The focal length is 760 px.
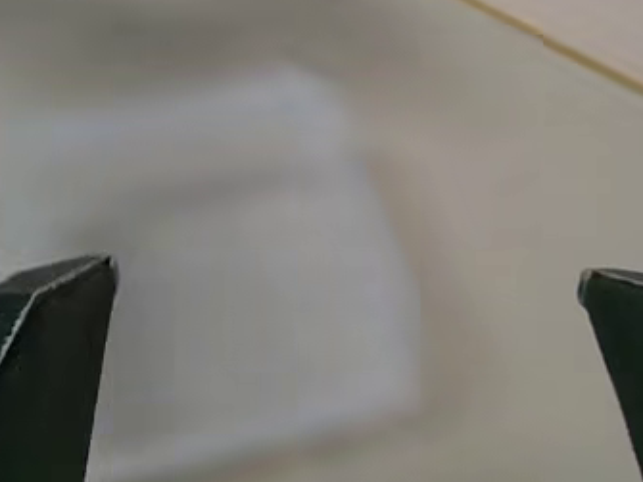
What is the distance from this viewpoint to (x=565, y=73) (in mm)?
314

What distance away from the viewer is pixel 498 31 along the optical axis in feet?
1.071

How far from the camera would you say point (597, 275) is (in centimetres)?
10.3

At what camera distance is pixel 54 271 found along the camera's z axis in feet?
0.303

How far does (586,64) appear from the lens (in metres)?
0.318
